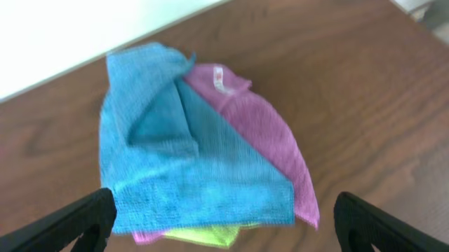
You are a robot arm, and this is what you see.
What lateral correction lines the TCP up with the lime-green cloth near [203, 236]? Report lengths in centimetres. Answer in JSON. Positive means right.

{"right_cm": -1.9}

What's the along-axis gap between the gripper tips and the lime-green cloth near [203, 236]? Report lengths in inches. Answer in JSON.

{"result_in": 3.5}

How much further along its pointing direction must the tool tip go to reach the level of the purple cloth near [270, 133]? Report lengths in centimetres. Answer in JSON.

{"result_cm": 13.3}

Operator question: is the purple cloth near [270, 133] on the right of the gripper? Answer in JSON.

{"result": true}

